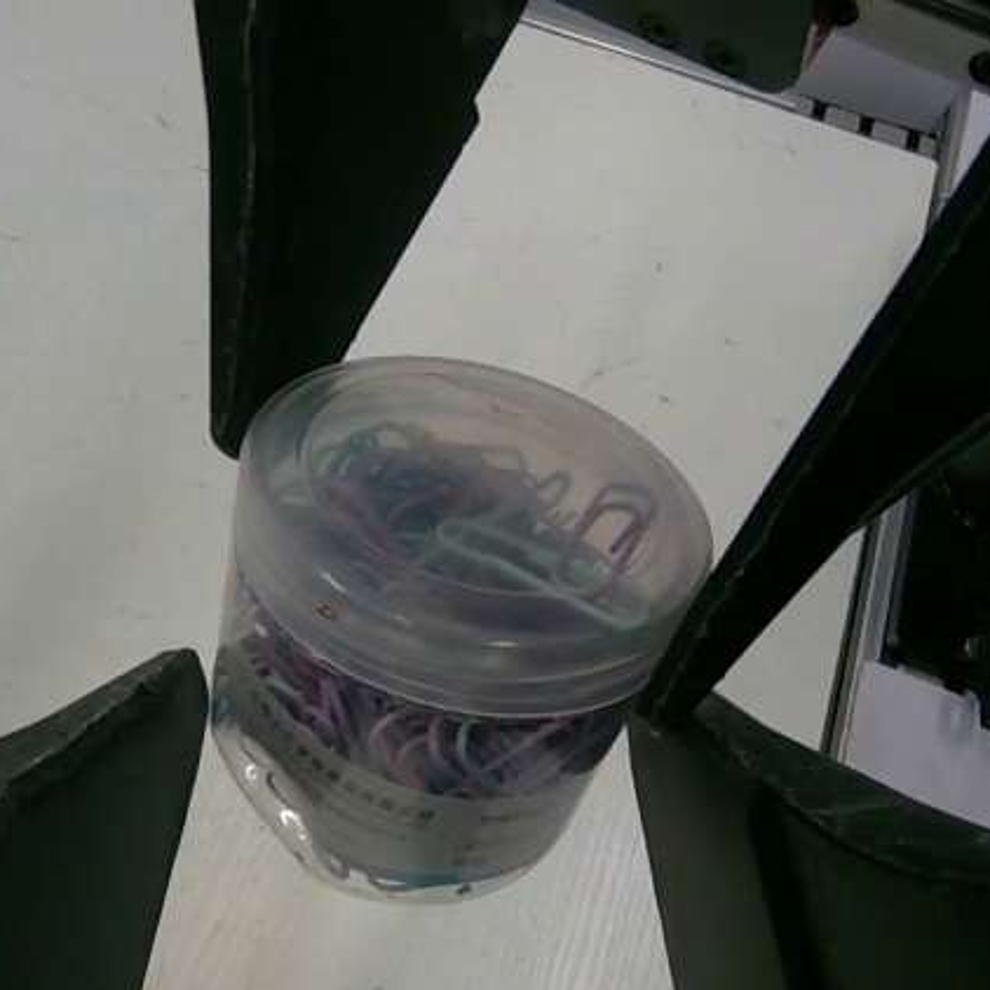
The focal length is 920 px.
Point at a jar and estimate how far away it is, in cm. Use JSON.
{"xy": [470, 561], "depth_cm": 10.7}
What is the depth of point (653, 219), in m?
0.49
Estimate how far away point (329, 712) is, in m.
0.11
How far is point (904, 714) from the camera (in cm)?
38.7
